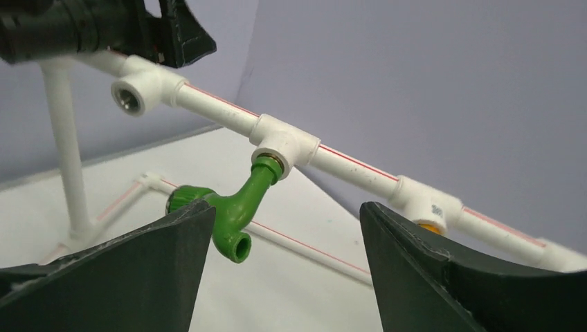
Verify: TCP axis passes within 3 cm of the fitting seen at <282, 141>.
Answer:
No.
The distance from the gripper fingertips to the green faucet seen at <237, 207> is what, in cm?
Answer:
Around 8.1 cm, I'd say.
I'm aiming for the white plastic pipe seen at <55, 67>: left or right from here?
Answer:
Left for the white plastic pipe seen at <55, 67>.
Is the gripper going to be short of the fitting seen at <282, 141> even after moving 20 cm in the direction it points?
Answer:
No.
